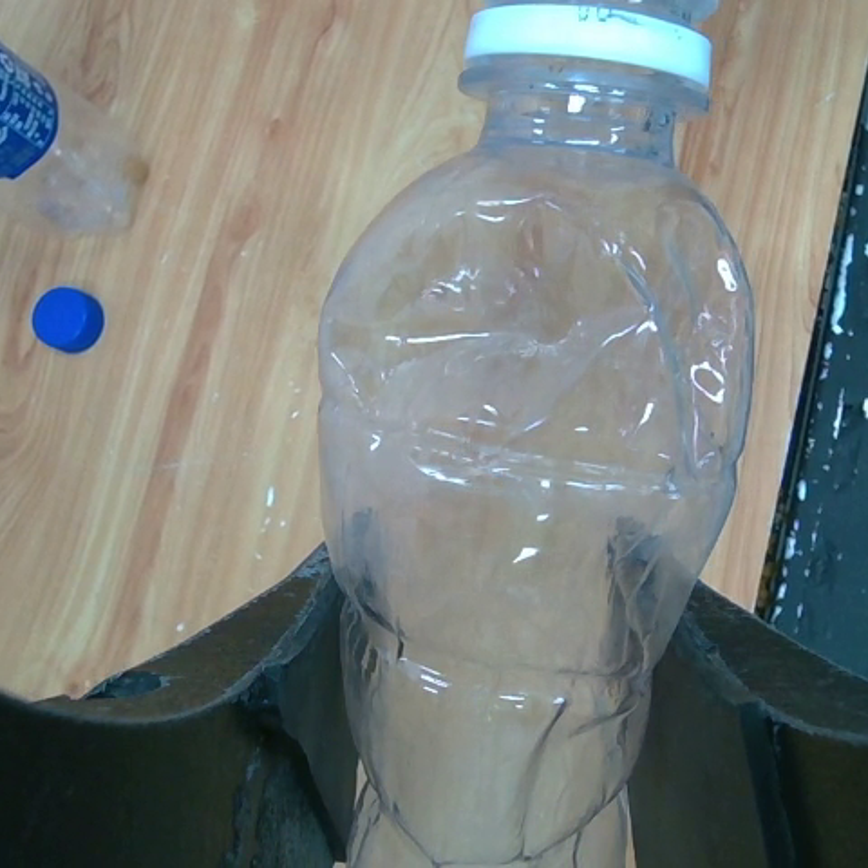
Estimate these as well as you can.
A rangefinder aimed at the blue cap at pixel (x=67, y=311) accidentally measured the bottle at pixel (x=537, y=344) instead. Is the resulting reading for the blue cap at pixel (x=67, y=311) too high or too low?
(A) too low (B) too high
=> A
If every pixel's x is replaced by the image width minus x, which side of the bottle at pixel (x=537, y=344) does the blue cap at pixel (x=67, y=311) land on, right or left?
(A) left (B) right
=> B
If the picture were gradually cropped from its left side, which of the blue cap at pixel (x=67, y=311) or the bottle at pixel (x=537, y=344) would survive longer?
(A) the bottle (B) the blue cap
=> A
